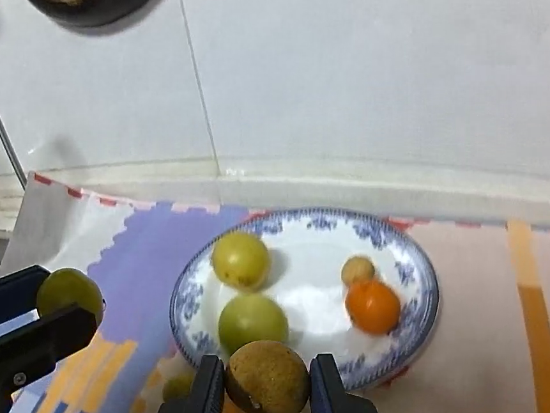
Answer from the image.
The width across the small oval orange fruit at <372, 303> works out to 1.5 inches.
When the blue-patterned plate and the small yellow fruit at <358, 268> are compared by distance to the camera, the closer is the small yellow fruit.
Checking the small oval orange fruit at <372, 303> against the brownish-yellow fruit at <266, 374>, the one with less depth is the brownish-yellow fruit.
